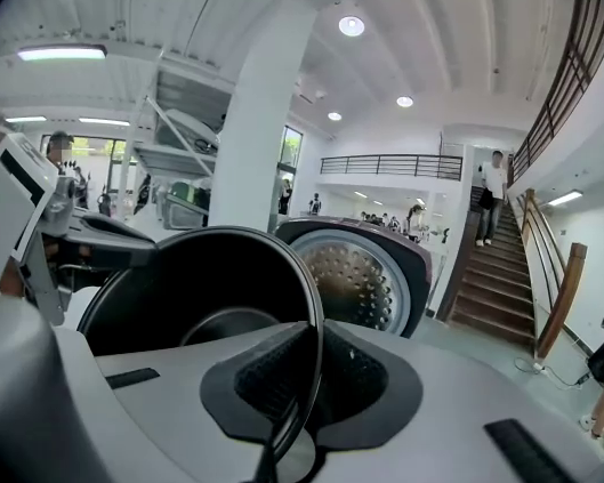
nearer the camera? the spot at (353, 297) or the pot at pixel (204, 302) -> The pot at pixel (204, 302).
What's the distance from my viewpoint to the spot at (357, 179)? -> Around 6.01 m.
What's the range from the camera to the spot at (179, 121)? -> Around 0.68 m.
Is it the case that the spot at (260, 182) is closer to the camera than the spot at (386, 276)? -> Nope.
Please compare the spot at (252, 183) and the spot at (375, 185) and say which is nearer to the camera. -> The spot at (252, 183).
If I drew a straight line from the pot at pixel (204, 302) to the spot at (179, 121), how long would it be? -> Around 0.99 m.
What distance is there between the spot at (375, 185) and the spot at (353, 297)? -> Around 6.26 m.
